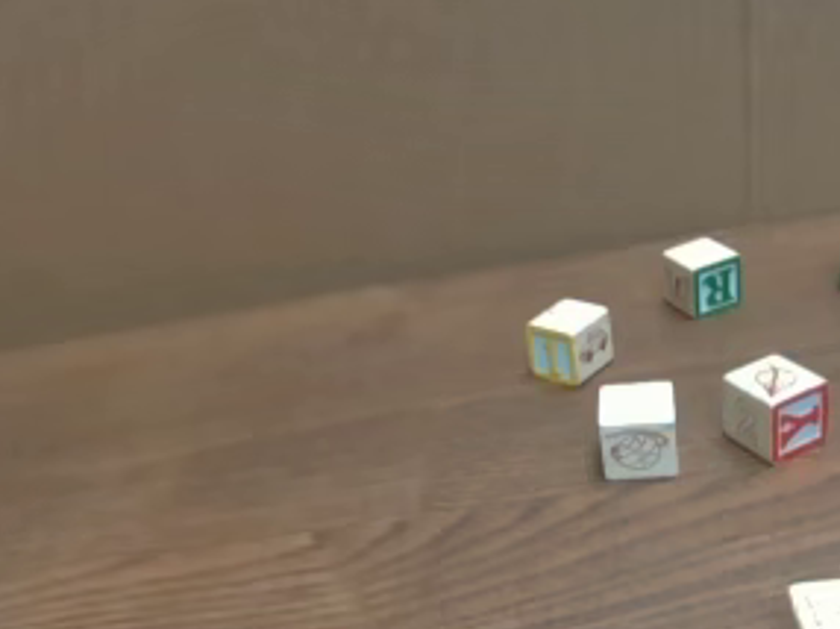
Set the gripper width for the pale cube located at (x=632, y=404): how wide is it in centimetres? Number only. 2.9
